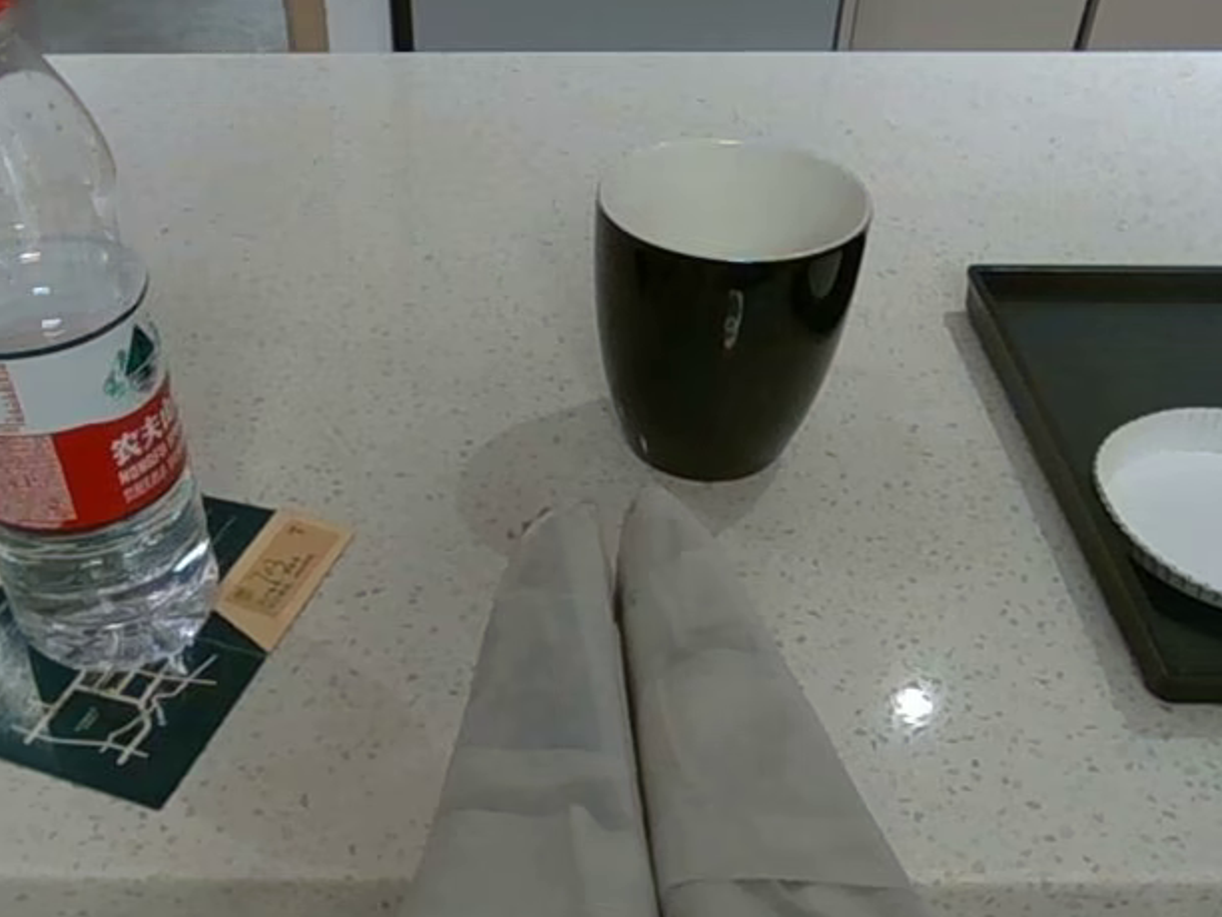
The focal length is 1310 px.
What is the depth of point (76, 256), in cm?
31.5
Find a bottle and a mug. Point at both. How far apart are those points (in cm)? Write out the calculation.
Bottle: pixel (14, 272), depth ≈ 30.9 cm
Mug: pixel (733, 216), depth ≈ 46.9 cm
Gap in the image plane ≈ 21.0 cm
Depth gap = 46.9 − 30.9 = 16.0 cm
Total distance = √(gap in the image plane² + depth gap²) = √(21.0² + 16.0²) = 26.4 cm
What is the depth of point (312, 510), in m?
0.459
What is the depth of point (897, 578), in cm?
43.4
